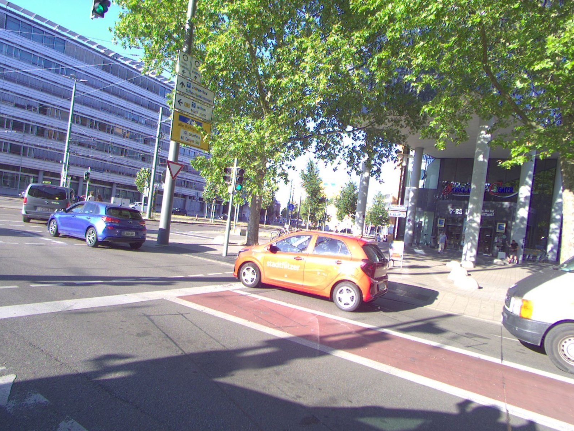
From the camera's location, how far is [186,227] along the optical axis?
29.7 m

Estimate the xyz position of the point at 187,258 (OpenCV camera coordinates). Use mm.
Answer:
(-3460, 1423, 12210)

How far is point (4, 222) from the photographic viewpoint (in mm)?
15183

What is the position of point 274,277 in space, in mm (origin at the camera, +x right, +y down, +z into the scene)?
(-282, 1335, 7957)

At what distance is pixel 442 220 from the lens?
35236mm

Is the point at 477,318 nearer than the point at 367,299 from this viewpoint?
No

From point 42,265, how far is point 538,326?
9.33 m

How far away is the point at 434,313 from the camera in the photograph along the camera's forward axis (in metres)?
8.06

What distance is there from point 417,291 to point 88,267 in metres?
8.64

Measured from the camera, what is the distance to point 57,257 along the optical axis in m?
8.76

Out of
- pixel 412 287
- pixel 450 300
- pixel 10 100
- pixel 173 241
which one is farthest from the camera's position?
pixel 10 100

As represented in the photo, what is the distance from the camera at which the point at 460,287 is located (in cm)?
1245

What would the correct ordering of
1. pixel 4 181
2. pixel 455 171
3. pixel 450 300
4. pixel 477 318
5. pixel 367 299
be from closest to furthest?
1. pixel 367 299
2. pixel 477 318
3. pixel 450 300
4. pixel 455 171
5. pixel 4 181

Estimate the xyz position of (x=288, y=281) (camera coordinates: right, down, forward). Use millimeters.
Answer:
(46, 1387, 7733)

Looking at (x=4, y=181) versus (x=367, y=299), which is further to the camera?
(x=4, y=181)

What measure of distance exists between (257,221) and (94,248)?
8.14 meters

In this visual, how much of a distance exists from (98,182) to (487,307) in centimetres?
6627

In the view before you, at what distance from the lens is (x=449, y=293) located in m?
10.1

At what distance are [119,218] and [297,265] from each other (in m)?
6.84

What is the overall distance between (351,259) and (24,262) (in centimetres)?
710

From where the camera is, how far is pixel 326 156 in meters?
21.9

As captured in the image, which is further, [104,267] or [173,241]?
[173,241]

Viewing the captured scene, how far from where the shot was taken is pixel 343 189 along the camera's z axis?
4714cm
